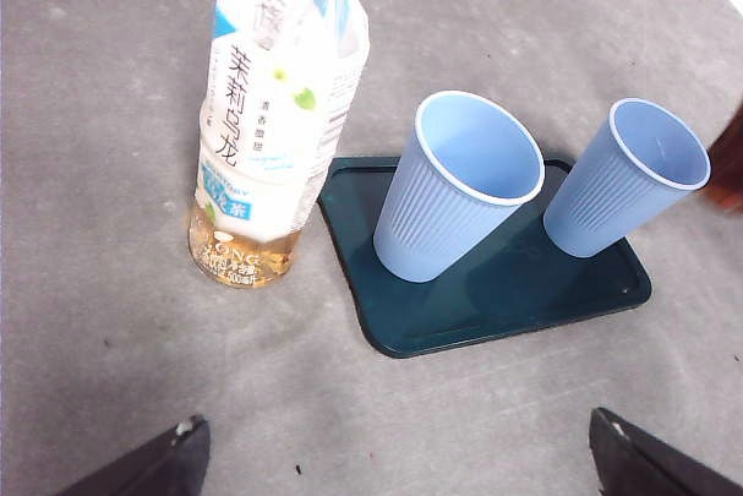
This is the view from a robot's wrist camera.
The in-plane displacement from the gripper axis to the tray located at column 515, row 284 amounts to 8.7 centimeters right and 7.0 centimeters down.
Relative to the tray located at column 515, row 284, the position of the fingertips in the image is lower.
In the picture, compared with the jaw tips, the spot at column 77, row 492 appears lower.
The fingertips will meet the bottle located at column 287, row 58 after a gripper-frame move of 4.4 centimeters left, 8.1 centimeters up and 12.2 centimeters forward.
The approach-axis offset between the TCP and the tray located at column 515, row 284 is 29.5 centimeters.
